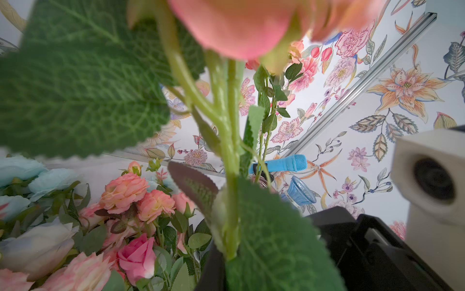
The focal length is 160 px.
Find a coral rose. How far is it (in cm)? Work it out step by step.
Location: (126, 189)
Endpoints: (113, 179), (131, 203)
Span in the image = sqrt((131 - 113)**2 + (203 - 179)**2) = 30 px
Actual span ~ 4.7 cm
Depth = focal length * actual span / span in the image = 160 * 4.7 / 30 = 25.1 cm
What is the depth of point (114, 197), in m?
0.245
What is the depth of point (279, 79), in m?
0.335
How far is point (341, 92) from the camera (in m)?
0.733
